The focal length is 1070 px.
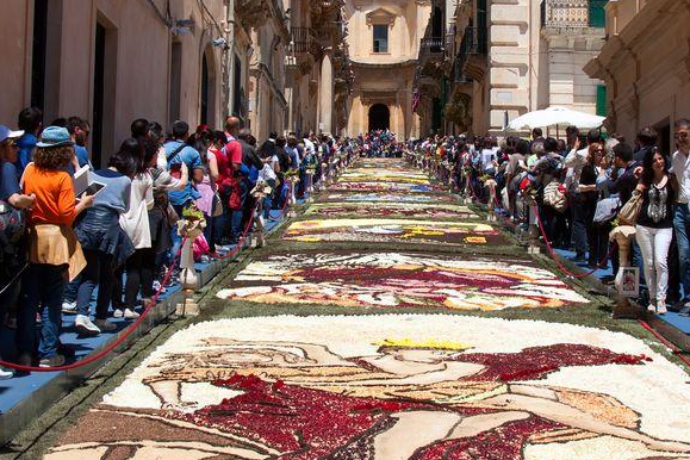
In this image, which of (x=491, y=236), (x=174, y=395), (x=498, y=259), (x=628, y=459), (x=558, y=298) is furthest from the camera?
(x=491, y=236)

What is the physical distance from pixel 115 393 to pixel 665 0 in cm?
1528

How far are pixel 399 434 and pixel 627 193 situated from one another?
23.1 feet

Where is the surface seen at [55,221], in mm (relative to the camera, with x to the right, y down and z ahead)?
(-2086, -66, 7846)

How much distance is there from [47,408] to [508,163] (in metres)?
16.6

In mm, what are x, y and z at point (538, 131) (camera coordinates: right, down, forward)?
(5734, -2919, 31654)

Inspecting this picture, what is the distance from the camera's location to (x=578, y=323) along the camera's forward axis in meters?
10.7

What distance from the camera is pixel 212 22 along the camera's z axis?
89.1 feet

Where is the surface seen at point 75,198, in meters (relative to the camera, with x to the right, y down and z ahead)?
(-2.10, -0.25, 8.46)

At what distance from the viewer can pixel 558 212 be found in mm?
17697

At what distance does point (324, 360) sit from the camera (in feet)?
28.1

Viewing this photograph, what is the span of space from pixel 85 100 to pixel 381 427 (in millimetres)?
10145

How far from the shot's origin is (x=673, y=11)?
64.6ft

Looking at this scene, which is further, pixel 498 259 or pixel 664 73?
pixel 664 73

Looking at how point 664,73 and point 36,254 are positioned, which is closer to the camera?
point 36,254

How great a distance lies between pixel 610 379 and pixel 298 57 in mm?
43653

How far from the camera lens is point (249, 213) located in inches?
701

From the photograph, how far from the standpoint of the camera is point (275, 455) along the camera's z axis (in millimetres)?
5970

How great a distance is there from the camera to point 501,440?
630 centimetres

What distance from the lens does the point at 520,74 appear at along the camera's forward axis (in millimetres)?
36513

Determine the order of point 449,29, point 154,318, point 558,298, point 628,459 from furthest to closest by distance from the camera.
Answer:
point 449,29 > point 558,298 > point 154,318 > point 628,459

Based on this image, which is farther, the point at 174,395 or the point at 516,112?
the point at 516,112

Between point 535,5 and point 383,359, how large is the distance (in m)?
28.7
